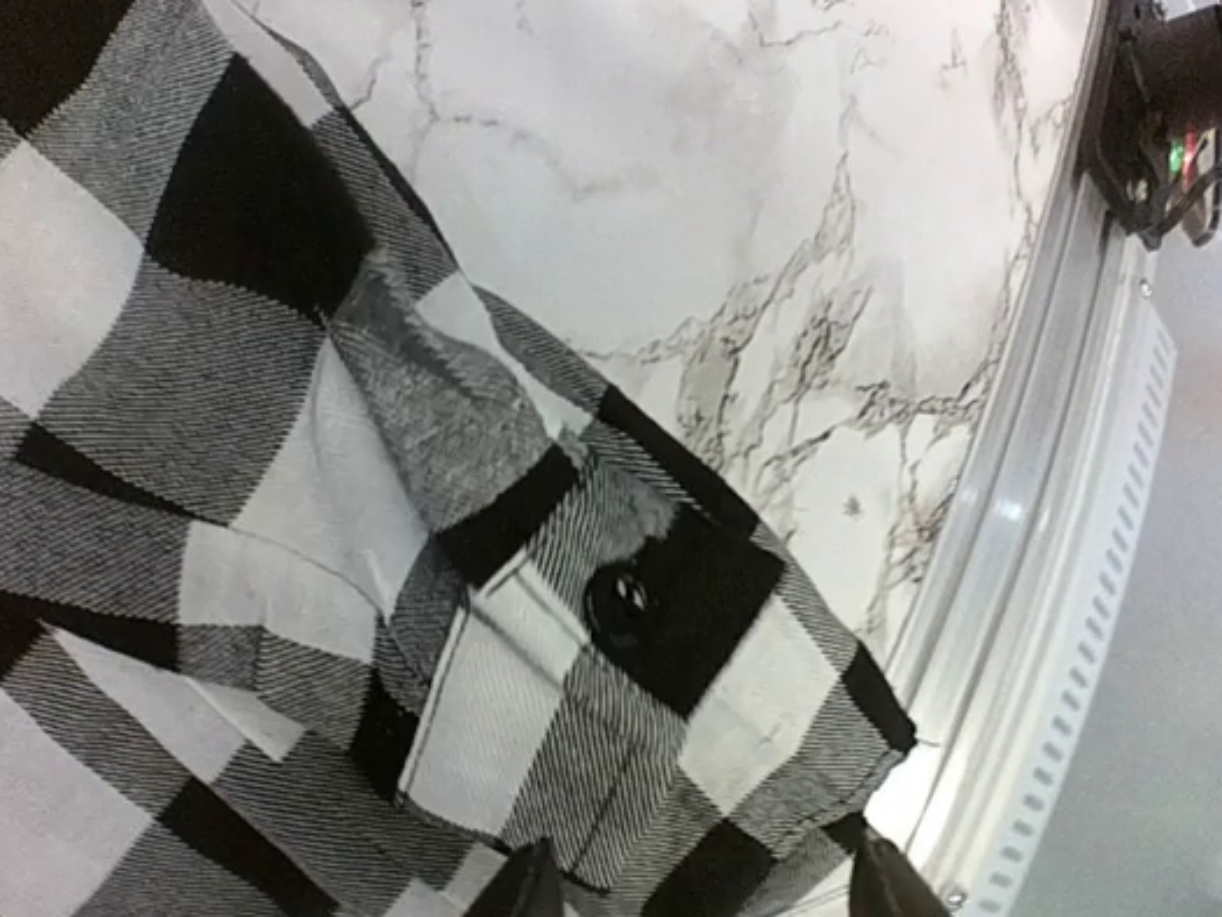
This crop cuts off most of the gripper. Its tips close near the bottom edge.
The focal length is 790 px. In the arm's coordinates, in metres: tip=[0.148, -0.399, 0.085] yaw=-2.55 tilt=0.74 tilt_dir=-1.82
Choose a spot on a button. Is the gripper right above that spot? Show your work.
Button: pixel (620, 606)
Spot straight below the gripper: (549, 770)
Offset right in the picture: about 0.013 m
Offset up in the picture: about 0.031 m
Picture right, in the arm's axes = (cos(yaw), sin(yaw)) = (cos(-2.55), sin(-2.55)) = (-0.830, -0.558)
Picture up, in the arm's axes = (-sin(yaw), cos(yaw)) = (0.558, -0.830)
Move = offset right * picture right + offset up * picture up = 0.013 * (-0.830, -0.558) + 0.031 * (0.558, -0.830) = (0.007, -0.033) m
Target = tip + move = (0.148, -0.399) + (0.007, -0.033) = (0.155, -0.432) m
Length of the move = sqrt(0.007^2 + (-0.033)^2) = 0.034 m
Lined up (within 0.02 m)? 0.034 >= 0.02, so no
